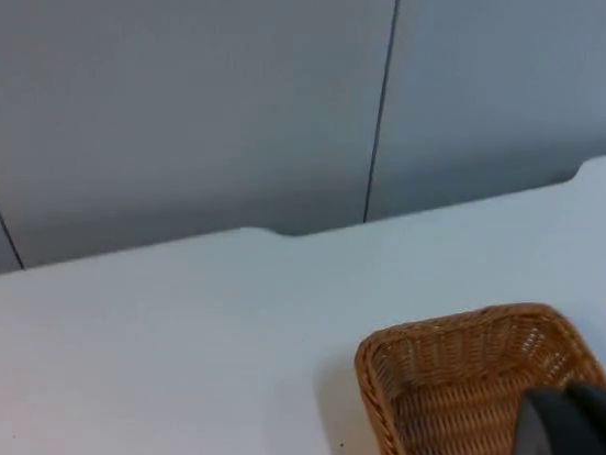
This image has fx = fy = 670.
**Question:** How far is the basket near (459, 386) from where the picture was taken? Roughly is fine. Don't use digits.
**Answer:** Five hundred ninety-five millimetres.

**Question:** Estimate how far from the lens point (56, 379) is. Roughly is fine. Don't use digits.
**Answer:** Six hundred ten millimetres.

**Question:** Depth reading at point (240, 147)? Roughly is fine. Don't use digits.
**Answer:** Six hundred ninety-nine millimetres.

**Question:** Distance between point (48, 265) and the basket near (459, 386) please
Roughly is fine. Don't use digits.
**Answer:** Four hundred twenty-seven millimetres.

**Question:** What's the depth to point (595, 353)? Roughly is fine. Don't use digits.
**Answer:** Six hundred thirty-one millimetres.

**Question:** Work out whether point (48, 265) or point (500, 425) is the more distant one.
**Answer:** Point (48, 265).

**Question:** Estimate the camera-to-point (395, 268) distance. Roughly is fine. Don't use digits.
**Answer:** Seven hundred three millimetres.

